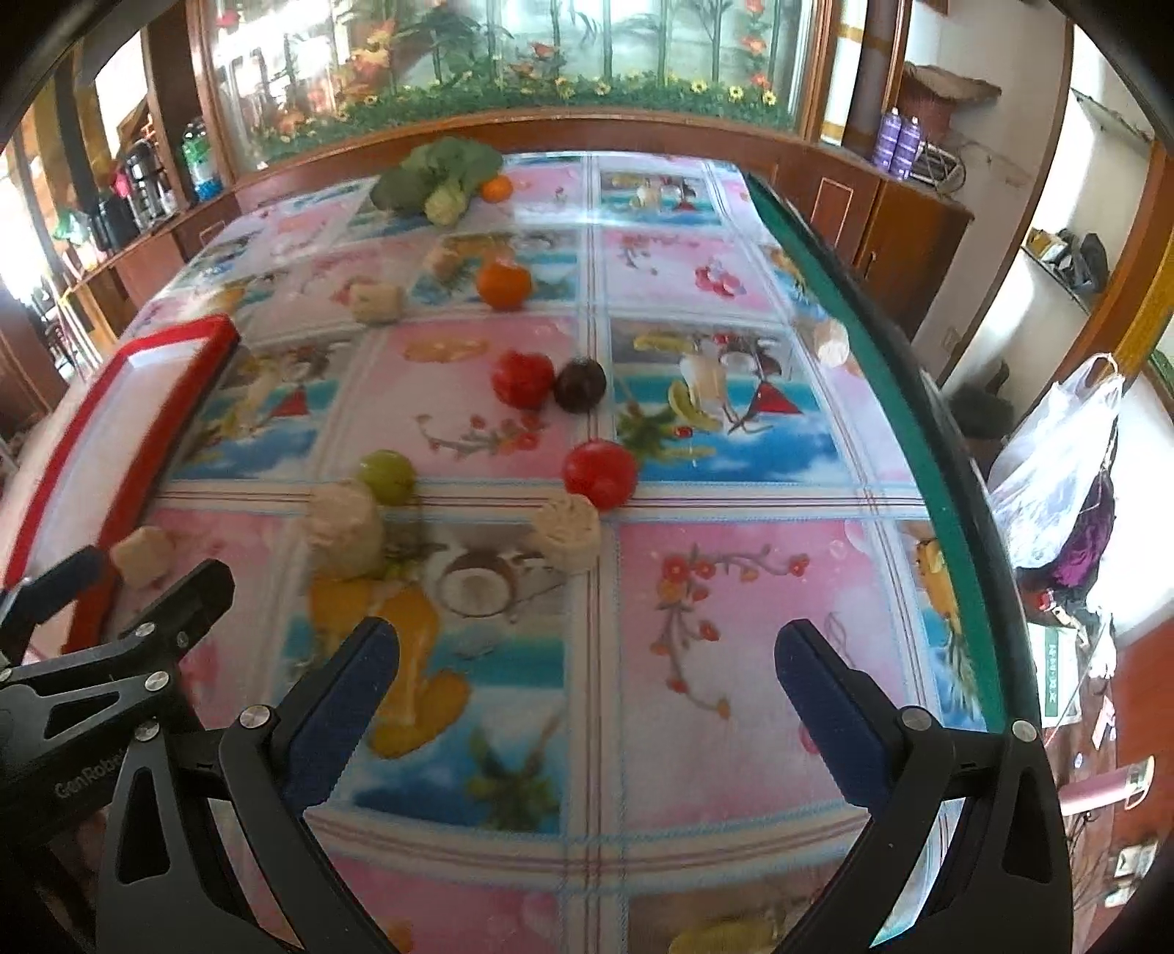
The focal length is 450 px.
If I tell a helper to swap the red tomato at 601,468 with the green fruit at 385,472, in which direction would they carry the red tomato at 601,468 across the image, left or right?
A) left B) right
A
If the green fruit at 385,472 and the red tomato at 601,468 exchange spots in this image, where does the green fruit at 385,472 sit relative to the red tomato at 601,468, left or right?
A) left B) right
B
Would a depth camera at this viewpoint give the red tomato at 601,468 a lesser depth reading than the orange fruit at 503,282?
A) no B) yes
B
